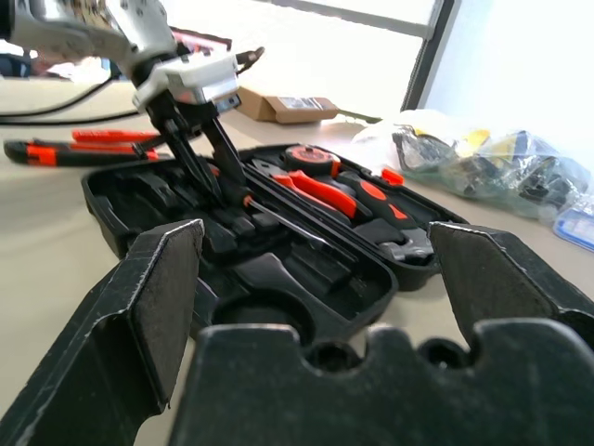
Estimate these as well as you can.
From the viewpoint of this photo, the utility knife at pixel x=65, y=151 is 362 mm away.
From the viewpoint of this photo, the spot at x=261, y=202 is 328 mm away.
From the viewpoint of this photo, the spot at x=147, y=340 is 61 mm away.
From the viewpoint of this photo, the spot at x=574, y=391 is 43 mm away.
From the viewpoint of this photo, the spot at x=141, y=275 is 64 mm away.
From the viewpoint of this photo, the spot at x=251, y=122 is 649 mm away.
